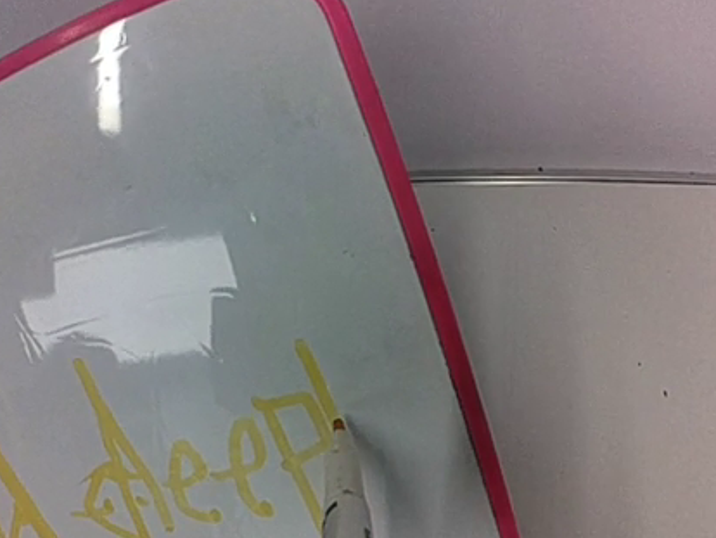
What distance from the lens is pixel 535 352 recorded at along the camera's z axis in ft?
1.101

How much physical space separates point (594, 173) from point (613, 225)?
63 mm

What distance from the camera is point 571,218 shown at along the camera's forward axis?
0.401 meters

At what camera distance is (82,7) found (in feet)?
1.356

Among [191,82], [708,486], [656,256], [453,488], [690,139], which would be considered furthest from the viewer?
[690,139]

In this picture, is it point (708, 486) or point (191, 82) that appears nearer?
point (191, 82)

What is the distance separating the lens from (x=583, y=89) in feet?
1.320

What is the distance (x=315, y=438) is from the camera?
0.522ft

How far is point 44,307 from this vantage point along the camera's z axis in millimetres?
146

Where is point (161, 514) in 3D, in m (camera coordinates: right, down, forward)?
(-0.058, 0.072, 0.158)

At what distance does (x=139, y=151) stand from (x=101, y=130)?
0.012 metres

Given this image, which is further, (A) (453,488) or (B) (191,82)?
(A) (453,488)

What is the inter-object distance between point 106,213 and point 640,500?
0.897 feet

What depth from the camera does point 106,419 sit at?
0.153 m

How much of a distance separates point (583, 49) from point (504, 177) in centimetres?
11.7

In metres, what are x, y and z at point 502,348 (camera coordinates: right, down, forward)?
(0.085, 0.046, 0.341)

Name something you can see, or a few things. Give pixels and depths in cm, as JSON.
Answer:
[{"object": "white marker", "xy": [346, 519], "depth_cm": 10.8}]

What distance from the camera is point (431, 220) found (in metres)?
0.424
